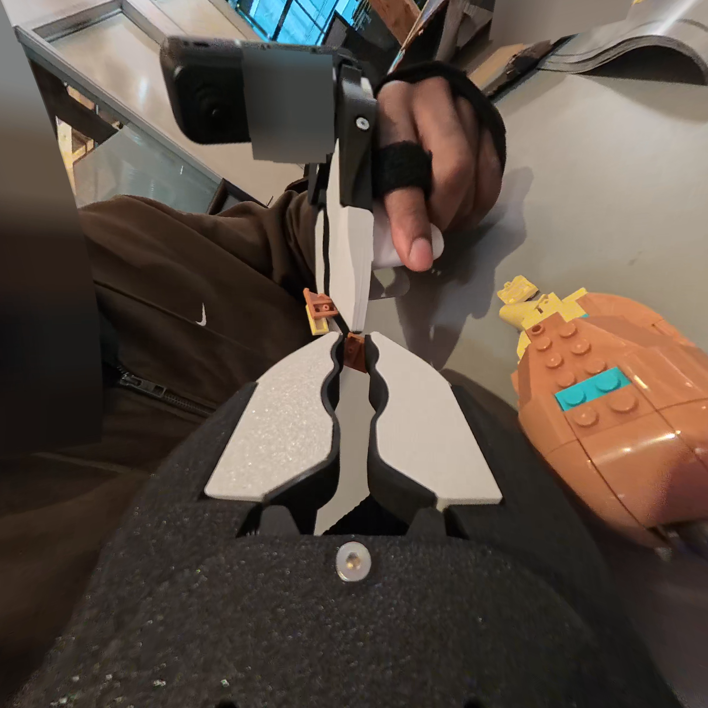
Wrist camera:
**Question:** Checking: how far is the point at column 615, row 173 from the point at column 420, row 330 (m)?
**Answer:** 0.135

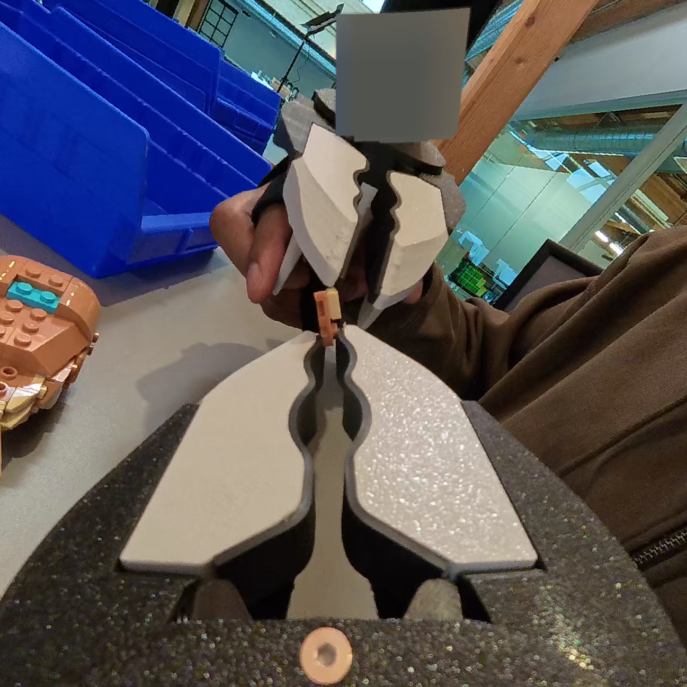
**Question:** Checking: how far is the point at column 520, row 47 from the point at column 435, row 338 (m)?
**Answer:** 1.621

